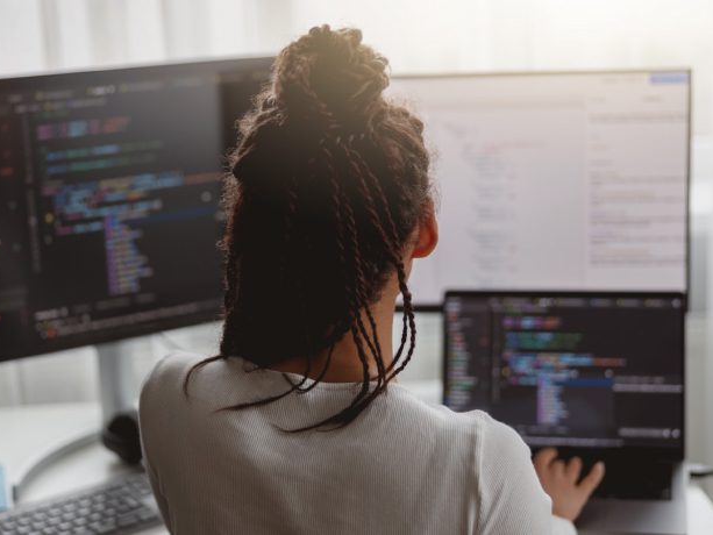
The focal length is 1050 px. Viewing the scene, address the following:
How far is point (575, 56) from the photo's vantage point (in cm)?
175

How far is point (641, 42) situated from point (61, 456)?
112 centimetres

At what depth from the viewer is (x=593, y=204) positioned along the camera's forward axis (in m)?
1.53

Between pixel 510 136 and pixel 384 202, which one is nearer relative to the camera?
pixel 384 202

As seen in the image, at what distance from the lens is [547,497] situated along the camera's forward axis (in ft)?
2.89

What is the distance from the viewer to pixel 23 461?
56.5 inches

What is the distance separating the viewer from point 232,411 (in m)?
0.87

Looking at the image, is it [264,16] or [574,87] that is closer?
[574,87]

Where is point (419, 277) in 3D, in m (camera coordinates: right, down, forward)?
(0.09, 0.01, 1.57)

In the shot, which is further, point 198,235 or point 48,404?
point 48,404

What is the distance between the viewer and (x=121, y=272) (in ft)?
4.64

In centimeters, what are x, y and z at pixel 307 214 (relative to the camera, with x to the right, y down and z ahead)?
(-4, -4, 83)

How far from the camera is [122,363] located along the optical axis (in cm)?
153

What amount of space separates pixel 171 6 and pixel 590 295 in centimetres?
87

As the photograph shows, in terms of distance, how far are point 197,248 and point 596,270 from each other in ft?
1.92

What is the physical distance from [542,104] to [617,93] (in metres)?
0.11

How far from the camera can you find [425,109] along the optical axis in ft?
4.95

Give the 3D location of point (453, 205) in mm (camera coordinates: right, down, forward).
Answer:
(142, -92, 1544)

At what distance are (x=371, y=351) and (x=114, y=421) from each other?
0.68 m

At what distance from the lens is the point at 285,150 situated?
842 millimetres

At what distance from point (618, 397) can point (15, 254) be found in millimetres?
791

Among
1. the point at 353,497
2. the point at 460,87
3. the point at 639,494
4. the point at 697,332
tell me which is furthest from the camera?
the point at 697,332

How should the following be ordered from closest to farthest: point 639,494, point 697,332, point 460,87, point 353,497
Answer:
1. point 353,497
2. point 639,494
3. point 460,87
4. point 697,332
